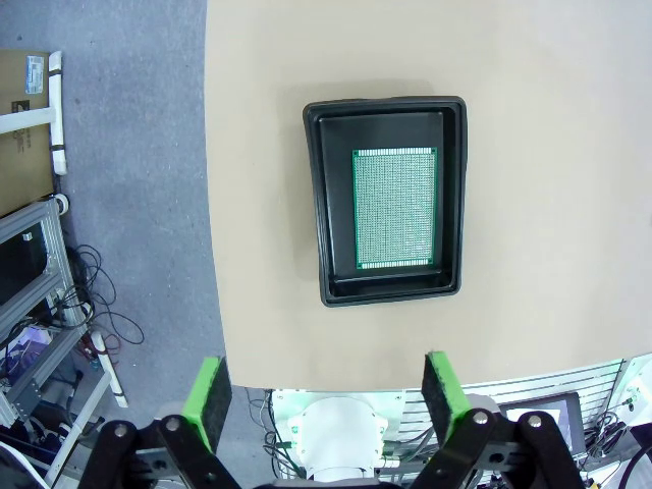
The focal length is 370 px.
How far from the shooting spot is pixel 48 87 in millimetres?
1029

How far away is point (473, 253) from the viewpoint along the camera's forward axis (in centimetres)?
37.0

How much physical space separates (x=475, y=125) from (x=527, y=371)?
342 millimetres

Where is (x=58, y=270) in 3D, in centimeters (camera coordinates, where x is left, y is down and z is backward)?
(105.3, 8.5, -117.0)

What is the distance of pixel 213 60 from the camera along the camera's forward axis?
0.968ft

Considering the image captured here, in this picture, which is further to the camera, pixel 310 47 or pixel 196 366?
pixel 196 366

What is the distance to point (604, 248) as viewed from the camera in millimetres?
368

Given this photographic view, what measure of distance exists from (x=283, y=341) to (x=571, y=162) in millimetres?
383

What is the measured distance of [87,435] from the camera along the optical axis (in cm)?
170.4

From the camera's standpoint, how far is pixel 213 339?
151.3cm

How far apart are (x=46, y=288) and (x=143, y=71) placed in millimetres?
873

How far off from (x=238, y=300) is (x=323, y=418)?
1.058ft

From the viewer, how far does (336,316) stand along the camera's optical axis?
0.398 metres

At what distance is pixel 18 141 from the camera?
952 millimetres

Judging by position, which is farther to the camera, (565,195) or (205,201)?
(205,201)

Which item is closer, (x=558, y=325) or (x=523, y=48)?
(x=523, y=48)

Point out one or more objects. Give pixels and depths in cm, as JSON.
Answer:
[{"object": "ESD tray", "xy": [317, 204], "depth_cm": 31.2}]

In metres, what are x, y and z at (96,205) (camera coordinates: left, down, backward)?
(0.922, -0.174, -1.262)
